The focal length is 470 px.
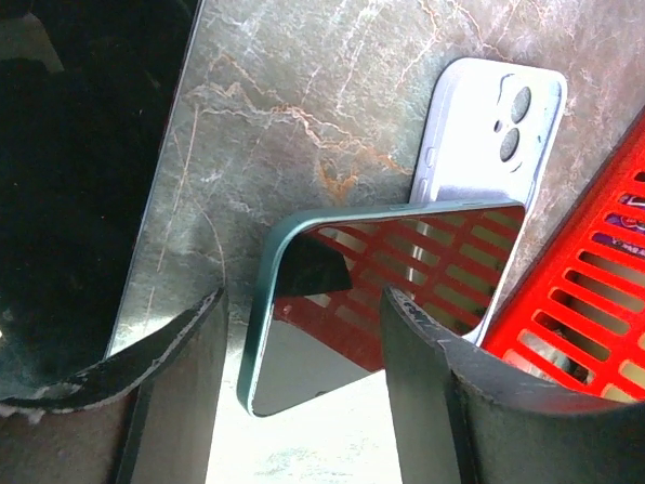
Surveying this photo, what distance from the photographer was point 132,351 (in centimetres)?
9.3

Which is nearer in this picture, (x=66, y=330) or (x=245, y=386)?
(x=66, y=330)

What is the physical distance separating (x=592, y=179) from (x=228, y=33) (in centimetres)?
25.7

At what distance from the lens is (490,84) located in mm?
184

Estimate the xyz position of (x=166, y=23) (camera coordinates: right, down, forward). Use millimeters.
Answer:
(-34, -48, 101)

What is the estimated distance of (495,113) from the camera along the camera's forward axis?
0.195 m

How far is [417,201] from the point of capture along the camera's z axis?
0.606 feet

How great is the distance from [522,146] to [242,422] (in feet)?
0.567

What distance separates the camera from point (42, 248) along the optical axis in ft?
0.341

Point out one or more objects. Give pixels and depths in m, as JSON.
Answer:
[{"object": "green-edged phone", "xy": [343, 314], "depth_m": 0.159}, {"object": "pale blue case", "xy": [492, 131], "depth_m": 0.199}]

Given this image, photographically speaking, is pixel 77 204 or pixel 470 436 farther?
pixel 77 204

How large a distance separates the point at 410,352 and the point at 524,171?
0.489 feet

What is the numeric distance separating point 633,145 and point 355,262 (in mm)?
241

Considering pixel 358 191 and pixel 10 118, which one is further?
pixel 358 191

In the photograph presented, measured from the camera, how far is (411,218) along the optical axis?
15.9 centimetres

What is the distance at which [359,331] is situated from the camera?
171 millimetres

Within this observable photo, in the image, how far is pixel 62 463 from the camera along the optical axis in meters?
0.051

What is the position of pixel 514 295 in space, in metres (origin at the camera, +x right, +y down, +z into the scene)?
(0.118, 0.033, 0.291)
